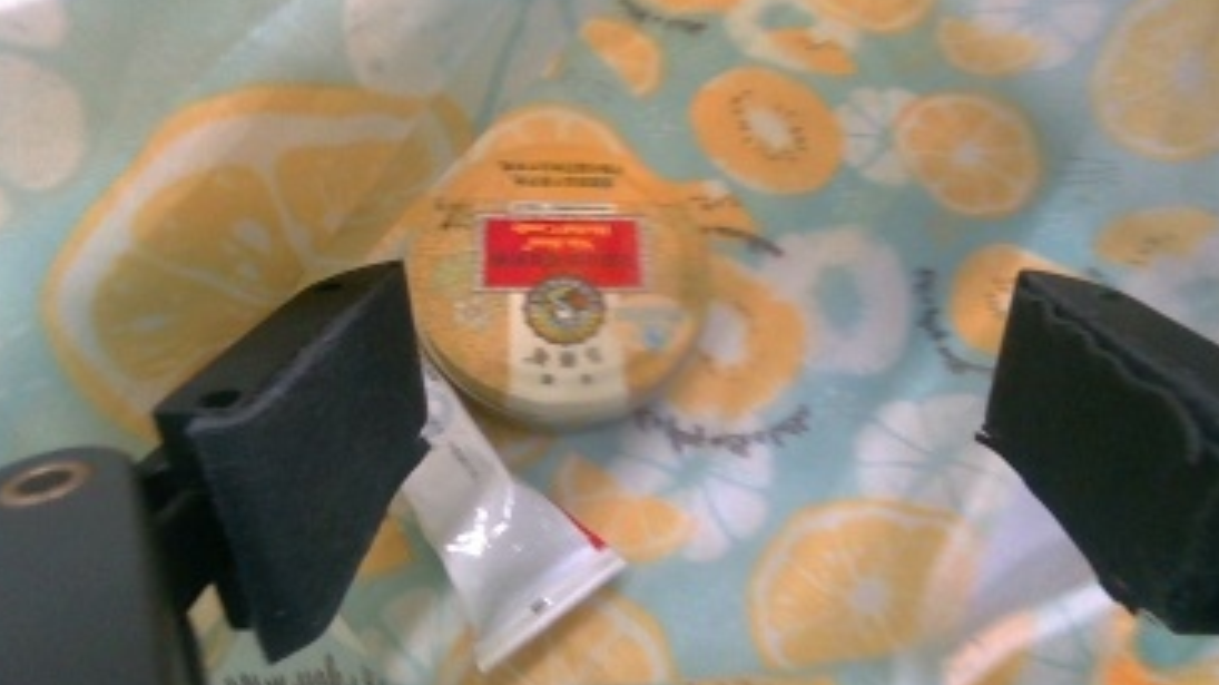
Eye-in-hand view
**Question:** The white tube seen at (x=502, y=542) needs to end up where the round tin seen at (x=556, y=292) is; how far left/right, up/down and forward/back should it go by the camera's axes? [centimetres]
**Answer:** 0.9 right, then 5.4 up, then 1.8 forward

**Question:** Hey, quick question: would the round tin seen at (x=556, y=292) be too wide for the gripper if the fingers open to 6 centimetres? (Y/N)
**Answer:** Y

